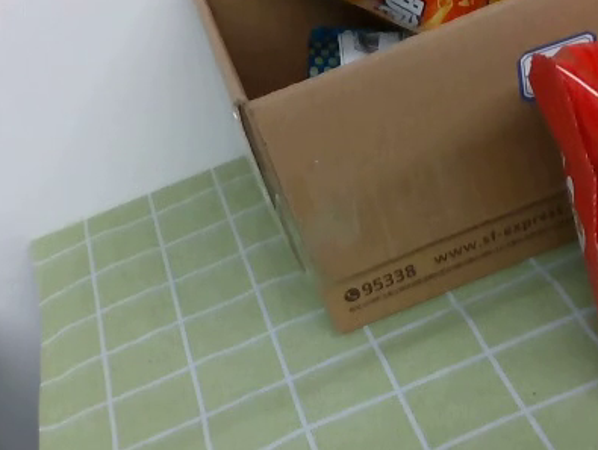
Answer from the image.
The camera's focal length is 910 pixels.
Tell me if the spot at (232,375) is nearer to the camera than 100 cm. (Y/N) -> Y
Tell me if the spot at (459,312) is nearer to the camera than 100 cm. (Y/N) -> Y
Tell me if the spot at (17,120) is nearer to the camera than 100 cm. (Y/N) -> Y
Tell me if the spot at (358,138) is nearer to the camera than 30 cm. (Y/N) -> N
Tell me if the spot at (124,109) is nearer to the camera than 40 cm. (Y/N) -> N
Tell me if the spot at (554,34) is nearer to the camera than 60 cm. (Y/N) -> Y
